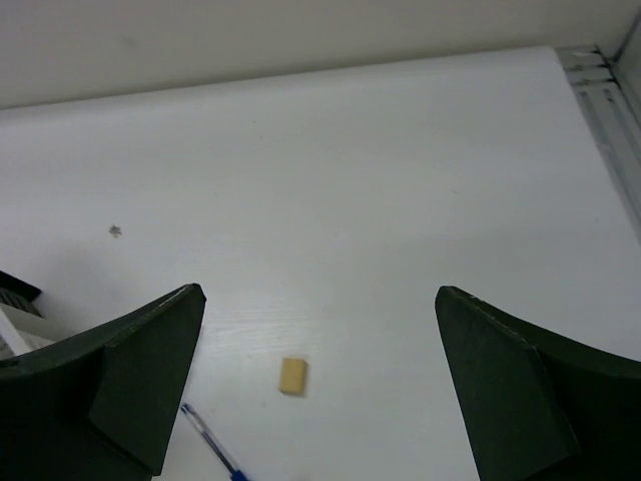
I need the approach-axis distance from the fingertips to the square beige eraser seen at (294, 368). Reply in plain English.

For the fingertips to be even with the square beige eraser seen at (294, 368), the arm must advance 3.0 inches.

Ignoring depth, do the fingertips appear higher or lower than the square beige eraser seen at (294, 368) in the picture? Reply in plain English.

The fingertips are higher in the picture.

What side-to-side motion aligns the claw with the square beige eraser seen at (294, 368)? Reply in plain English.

Relative to the jaws, the side-to-side position of the square beige eraser seen at (294, 368) is 0.9 inches to the left.

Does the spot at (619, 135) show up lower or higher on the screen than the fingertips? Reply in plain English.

In the image, the spot at (619, 135) appears higher than the fingertips.

